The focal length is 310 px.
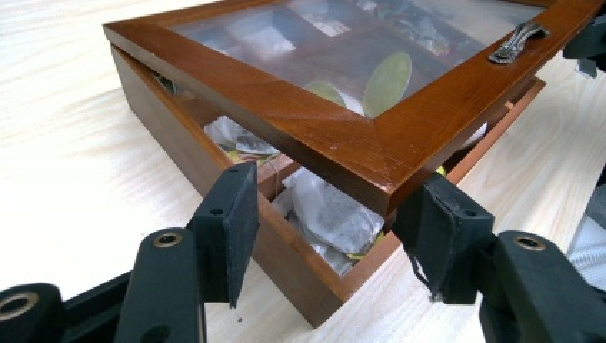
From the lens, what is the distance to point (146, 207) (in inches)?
6.95

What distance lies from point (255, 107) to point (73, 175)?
156mm

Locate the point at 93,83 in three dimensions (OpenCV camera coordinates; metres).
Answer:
(-0.155, -0.065, 0.229)

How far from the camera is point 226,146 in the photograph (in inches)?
6.64

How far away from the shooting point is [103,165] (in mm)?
189

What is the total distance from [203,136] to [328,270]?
0.278 feet

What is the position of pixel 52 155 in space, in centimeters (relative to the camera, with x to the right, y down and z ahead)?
(-15.2, -1.0, 18.7)

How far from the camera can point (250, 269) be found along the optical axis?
0.543 feet

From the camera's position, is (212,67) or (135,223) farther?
(135,223)

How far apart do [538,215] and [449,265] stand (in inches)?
8.25

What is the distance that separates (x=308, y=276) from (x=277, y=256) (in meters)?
0.020

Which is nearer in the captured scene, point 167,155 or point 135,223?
point 135,223

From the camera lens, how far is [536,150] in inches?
10.87

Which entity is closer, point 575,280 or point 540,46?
point 575,280

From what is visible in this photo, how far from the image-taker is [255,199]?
0.098m

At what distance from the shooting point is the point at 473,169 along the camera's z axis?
0.245 metres

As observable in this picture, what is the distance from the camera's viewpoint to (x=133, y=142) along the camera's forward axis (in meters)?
0.203

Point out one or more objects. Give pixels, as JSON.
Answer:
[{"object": "glass lid", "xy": [343, 135]}]
